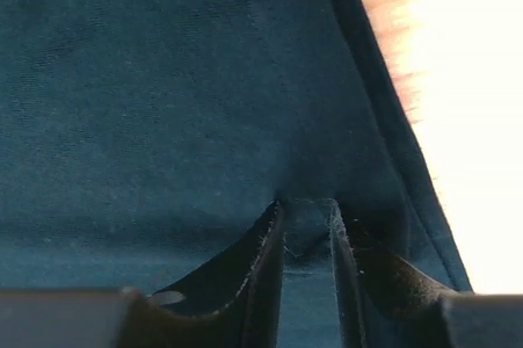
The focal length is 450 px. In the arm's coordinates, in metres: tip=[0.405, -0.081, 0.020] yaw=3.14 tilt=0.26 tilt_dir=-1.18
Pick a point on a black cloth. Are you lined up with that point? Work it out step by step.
Black cloth: pixel (166, 67)
Where the gripper would land: (308, 211)
Error right in the image ≈ -0.039 m
Error up in the image ≈ 0.050 m
Image right, in the arm's axes = (cos(yaw), sin(yaw)) = (cos(3.14), sin(3.14)) = (-1.000, 0.002)
Image up, in the arm's axes = (-sin(yaw), cos(yaw)) = (-0.002, -1.000)
Move = error right × image right + error up × image up = -0.039 × (-1.000, 0.002) + 0.050 × (-0.002, -1.000) = (0.039, -0.050) m
Target = tip + move = (0.405, -0.081) + (0.039, -0.050) = (0.444, -0.131) m
Length of the move = √(0.039² + (-0.050)²) = 0.063 m
Lined up (within 0.02 m)? 0.063 ≥ 0.02, so no
